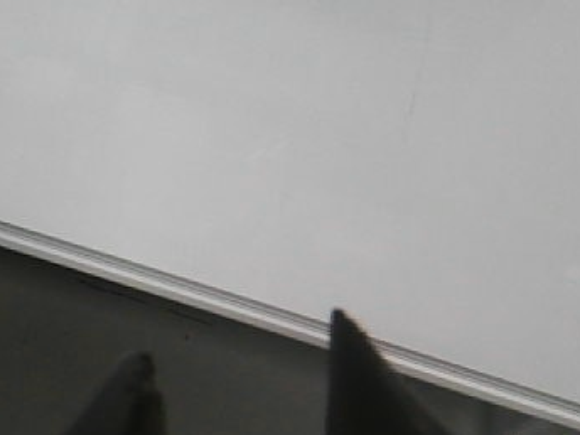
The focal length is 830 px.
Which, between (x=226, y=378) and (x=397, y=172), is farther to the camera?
(x=226, y=378)

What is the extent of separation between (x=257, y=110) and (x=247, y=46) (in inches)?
1.38

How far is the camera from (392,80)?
39.8 centimetres

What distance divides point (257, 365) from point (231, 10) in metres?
0.855

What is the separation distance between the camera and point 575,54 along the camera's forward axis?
0.375m

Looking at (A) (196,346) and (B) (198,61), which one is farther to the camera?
(A) (196,346)

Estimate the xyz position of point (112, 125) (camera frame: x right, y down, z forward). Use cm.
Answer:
(-9.6, -5.0, 44.3)

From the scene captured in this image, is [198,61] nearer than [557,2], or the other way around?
[557,2]

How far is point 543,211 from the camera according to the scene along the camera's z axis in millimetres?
422

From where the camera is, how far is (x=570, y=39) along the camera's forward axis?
372 mm

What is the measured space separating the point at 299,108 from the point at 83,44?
0.116 m

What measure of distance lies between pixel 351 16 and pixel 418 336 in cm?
19.3

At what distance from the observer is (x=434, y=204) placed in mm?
432

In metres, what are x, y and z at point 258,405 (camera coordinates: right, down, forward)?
(-0.044, 0.261, 1.169)

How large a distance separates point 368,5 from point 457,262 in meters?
0.148

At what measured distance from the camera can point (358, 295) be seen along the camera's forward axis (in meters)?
0.473

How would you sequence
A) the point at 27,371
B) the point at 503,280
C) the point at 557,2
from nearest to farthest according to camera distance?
the point at 557,2, the point at 503,280, the point at 27,371

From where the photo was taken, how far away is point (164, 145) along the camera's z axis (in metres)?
0.443

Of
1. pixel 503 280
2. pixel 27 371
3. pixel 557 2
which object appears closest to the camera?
pixel 557 2

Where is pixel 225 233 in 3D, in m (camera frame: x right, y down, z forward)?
(-0.037, 0.009, 0.467)

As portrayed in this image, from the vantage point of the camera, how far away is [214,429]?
1.149 m

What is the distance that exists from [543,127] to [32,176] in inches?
10.92

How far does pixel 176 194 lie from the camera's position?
0.460 m
